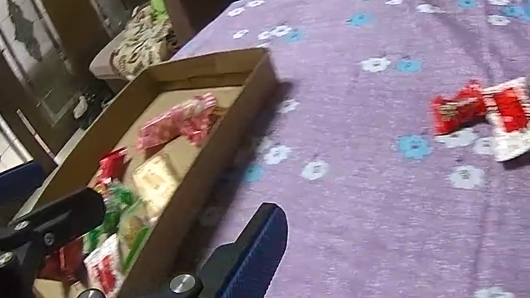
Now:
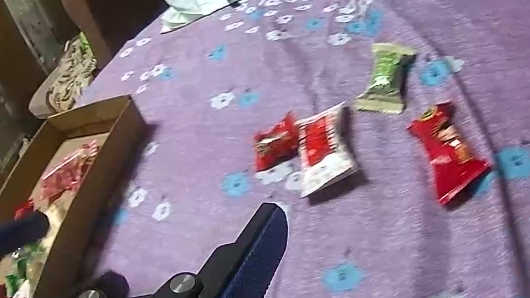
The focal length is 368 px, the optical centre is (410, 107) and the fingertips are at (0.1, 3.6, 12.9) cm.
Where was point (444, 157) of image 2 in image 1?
out of view
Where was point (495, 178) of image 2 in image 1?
out of view
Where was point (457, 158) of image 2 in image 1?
out of view
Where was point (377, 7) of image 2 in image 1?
out of view
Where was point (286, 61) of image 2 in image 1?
[447, 34]
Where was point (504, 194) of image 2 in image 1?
out of view
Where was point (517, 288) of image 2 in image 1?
out of view
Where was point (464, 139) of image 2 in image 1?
out of view
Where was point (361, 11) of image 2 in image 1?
out of view
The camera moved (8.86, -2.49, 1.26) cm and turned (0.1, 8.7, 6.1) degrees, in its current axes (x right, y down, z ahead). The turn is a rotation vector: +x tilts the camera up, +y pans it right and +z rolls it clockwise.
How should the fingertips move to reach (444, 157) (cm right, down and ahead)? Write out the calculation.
In image 1: out of view, so can't triangulate
Depth by eye ≈ 20.0 cm
Right of the camera = (x - centre x) · depth / focal length = (444 - 410) · 20.0 / 368 = 1.8 cm
Down from the camera = (y - centre y) · depth / focal length = (157 - 107) · 20.0 / 368 = 2.7 cm
From the fingertips = (right, down, depth) - fingertips = (1.8, 2.7, 20.0) - (0.1, 3.6, 12.9) = (1.7, -0.9, 7.1) cm
Between the fingers? no
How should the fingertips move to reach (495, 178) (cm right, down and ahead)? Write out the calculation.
In image 1: out of view, so can't triangulate
Depth by eye ≈ 19.1 cm
Right of the camera ≈ 4.6 cm
Down from the camera ≈ 3.8 cm
From the fingertips = (right, down, depth) - fingertips = (4.6, 3.8, 19.1) - (0.1, 3.6, 12.9) = (4.5, 0.2, 6.2) cm
Between the fingers? no
